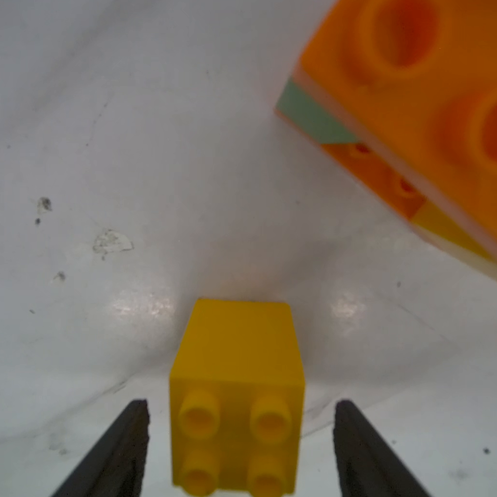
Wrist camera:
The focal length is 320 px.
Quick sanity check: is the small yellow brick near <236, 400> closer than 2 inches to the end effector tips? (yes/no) yes
